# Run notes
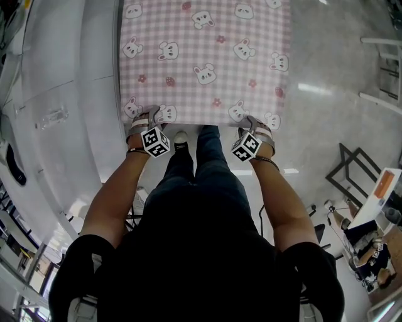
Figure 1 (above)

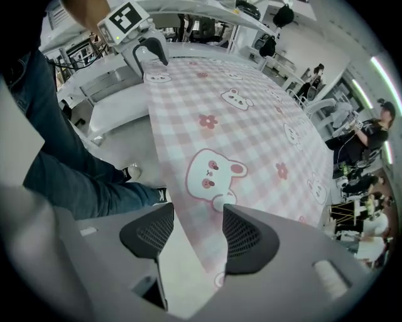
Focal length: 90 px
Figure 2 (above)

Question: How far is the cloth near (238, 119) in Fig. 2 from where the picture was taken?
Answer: 17.9 centimeters

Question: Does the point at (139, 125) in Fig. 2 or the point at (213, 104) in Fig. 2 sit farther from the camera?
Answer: The point at (139, 125) in Fig. 2

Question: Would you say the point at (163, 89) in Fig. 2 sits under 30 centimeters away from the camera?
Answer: Yes

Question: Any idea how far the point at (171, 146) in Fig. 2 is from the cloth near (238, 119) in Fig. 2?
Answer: 14.4 centimeters

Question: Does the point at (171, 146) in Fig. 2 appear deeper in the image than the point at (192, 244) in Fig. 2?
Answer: Yes

